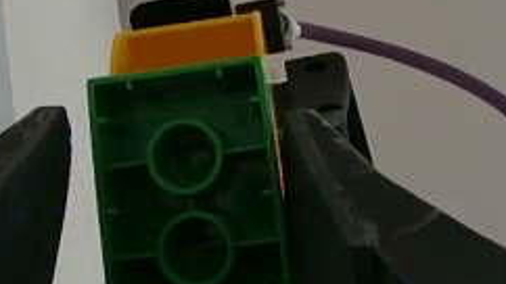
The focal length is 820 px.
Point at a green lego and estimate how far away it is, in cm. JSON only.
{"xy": [182, 136], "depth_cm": 14.6}
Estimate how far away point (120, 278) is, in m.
0.143
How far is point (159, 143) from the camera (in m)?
0.144
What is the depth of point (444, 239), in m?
0.085
